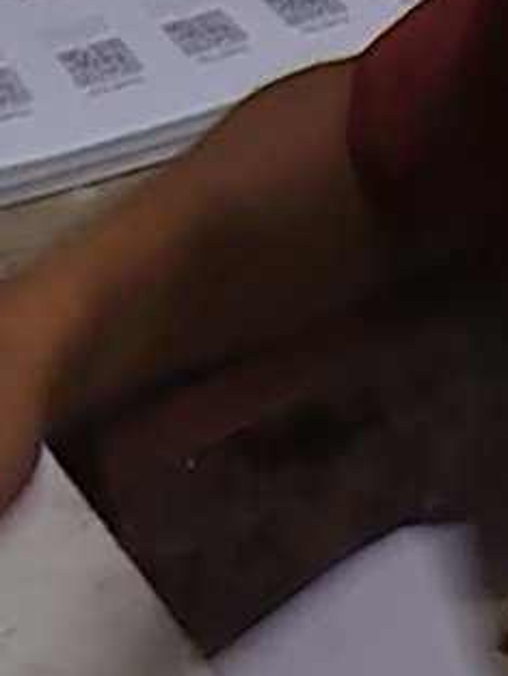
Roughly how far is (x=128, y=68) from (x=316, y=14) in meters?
0.100

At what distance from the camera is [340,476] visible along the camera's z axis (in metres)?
1.427

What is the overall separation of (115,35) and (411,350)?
95.2 cm

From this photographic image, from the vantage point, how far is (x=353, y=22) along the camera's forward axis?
61.9cm

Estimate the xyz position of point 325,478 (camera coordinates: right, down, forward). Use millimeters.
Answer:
(81, 161, 1422)

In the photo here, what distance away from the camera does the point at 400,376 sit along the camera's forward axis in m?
1.497

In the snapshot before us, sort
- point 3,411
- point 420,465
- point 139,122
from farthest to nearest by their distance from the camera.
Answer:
point 420,465, point 139,122, point 3,411

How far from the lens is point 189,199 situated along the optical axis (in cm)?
38.4

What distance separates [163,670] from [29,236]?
18.8 centimetres

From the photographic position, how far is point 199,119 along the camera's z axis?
0.570 metres

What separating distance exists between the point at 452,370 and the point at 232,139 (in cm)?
110.3

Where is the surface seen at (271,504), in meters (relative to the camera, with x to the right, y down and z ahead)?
(0.019, 0.187, 1.393)

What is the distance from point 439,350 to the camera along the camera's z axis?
151.4 centimetres

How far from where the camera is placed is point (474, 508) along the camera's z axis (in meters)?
1.473

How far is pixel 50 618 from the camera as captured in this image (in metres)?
0.488

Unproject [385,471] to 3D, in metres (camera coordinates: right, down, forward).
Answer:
(0.152, 0.156, 1.446)

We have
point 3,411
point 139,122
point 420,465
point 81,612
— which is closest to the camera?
point 3,411

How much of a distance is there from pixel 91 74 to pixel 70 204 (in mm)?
76

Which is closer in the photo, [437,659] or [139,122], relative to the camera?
[437,659]

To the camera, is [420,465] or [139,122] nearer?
[139,122]

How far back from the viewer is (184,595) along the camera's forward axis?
1.242 meters

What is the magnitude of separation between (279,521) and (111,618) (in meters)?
0.880
